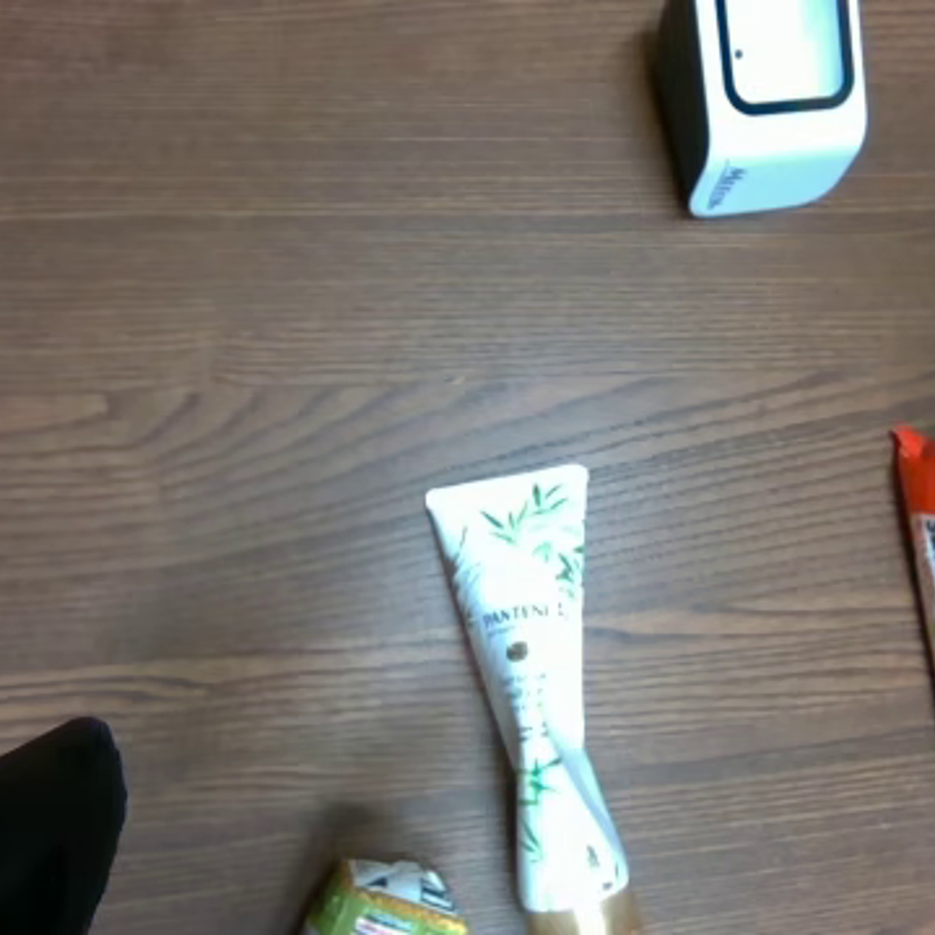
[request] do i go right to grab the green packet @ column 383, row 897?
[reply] Nope.
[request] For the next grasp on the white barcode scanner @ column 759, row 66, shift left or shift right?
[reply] Right.
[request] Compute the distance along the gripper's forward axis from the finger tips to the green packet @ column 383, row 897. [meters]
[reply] Approx. 0.154 m.
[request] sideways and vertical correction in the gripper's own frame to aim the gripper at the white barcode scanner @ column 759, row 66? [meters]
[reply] 0.102 m right, then 0.069 m up.
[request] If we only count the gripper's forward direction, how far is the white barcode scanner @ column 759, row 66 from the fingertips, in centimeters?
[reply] Approx. 38.7 cm.
